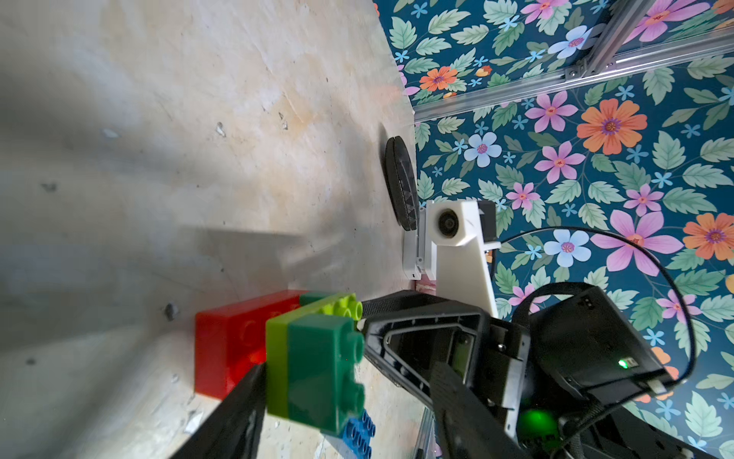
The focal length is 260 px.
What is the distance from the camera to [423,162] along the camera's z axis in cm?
77.4

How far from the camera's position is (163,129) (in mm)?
102

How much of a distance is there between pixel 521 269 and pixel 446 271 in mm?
614

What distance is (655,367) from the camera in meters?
0.149

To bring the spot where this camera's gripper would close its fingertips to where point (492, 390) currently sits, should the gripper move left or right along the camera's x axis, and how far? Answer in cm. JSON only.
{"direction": "right", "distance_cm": 7.8}

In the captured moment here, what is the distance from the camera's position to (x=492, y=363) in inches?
5.99

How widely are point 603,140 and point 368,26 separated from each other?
0.630 m

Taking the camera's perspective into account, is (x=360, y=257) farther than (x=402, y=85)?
No

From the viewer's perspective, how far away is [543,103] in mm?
667

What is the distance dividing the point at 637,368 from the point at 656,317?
65.6 centimetres

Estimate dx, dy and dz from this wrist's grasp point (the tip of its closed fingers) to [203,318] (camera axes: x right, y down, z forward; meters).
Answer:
(-0.063, -0.016, 0.012)

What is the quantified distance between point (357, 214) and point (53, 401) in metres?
0.234

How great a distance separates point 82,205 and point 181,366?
0.212 ft

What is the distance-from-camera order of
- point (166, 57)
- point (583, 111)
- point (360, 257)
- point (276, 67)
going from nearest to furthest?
point (166, 57) → point (276, 67) → point (360, 257) → point (583, 111)

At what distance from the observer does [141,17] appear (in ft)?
0.318

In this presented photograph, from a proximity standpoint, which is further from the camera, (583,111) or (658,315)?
(583,111)

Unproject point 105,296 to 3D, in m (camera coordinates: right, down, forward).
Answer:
(-0.081, 0.020, 0.083)

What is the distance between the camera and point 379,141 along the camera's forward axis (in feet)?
1.257

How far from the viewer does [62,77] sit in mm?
77

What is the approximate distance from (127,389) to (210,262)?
0.049 meters

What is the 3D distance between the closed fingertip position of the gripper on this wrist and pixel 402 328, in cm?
6.2

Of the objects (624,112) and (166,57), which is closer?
(166,57)

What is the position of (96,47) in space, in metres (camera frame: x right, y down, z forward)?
(-0.085, -0.057, 0.084)

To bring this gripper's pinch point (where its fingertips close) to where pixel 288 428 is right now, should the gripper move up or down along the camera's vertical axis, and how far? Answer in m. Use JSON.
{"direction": "down", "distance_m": 0.065}

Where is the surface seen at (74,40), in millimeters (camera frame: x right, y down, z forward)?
(-87, -55, 80)

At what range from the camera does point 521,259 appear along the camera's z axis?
2.213 ft

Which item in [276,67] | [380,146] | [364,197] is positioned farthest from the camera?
[380,146]
